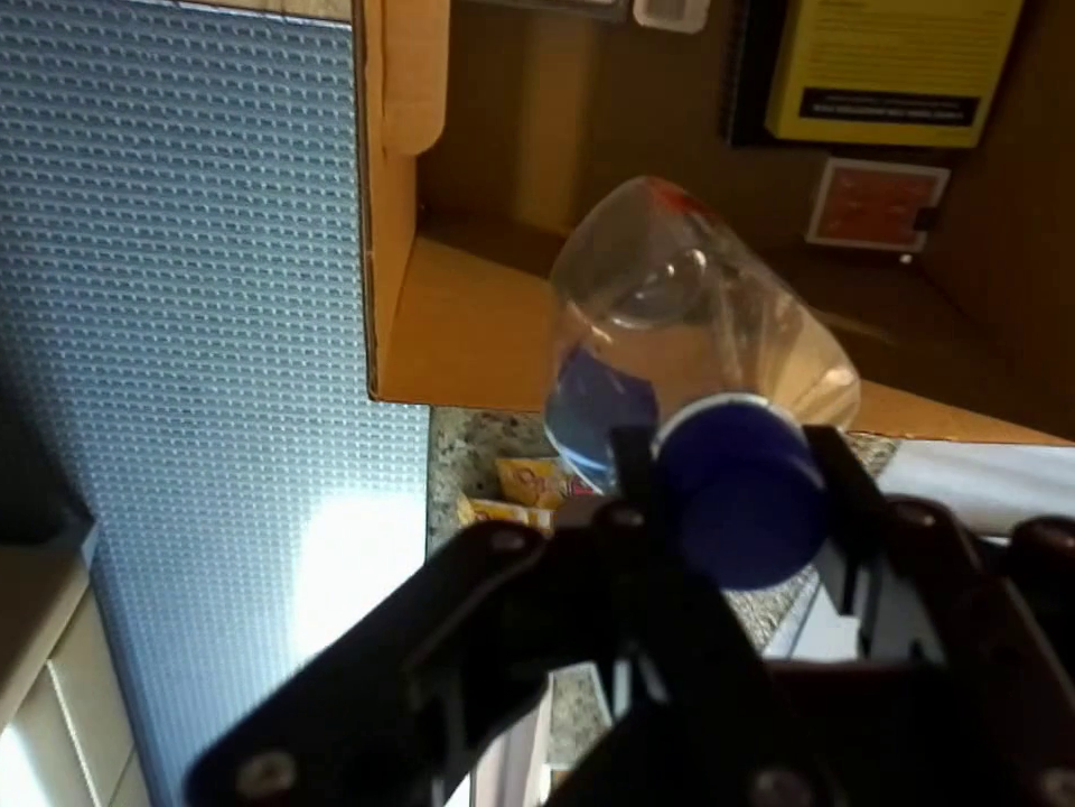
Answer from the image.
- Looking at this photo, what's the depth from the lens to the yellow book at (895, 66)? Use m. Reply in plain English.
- The yellow book at (895, 66) has a depth from the camera of 0.529 meters.
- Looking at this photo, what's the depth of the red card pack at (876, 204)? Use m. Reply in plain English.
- The red card pack at (876, 204) has a depth from the camera of 0.605 meters.
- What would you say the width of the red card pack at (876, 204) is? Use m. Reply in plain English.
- The physical width of the red card pack at (876, 204) comes out to 0.084 meters.
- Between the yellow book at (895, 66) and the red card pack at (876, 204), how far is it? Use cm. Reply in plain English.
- The distance separating the red card pack at (876, 204) and the yellow book at (895, 66) is roughly 10.5 centimeters.
